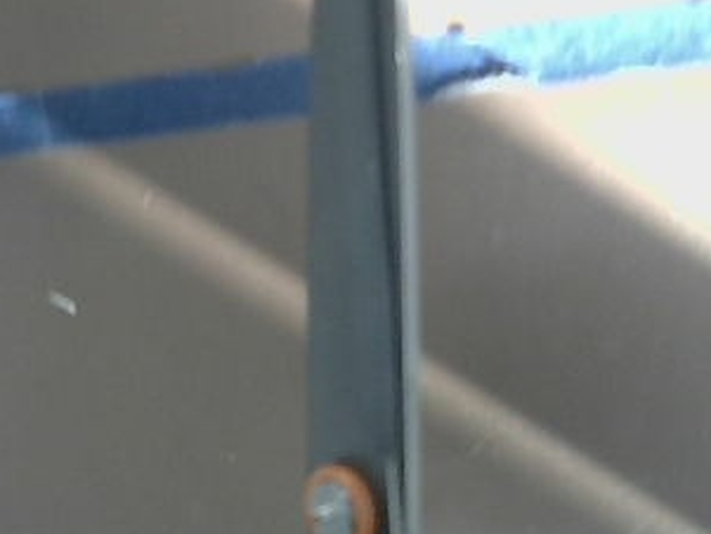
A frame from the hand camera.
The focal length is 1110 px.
Estimate the distance from the camera to the point at column 525, row 421.
approx. 19 centimetres
Estimate the distance from the camera to the point at column 459, row 90.
approx. 18 centimetres
Estimate the distance from the camera to the point at column 535, row 329.
approx. 19 centimetres
Estimate the distance from the camera to the point at column 265, row 206.
approx. 18 centimetres
Estimate the distance from the camera to the point at column 424, row 76.
approx. 18 centimetres
Estimate the distance from the camera to the point at column 57, row 454.
approx. 19 centimetres
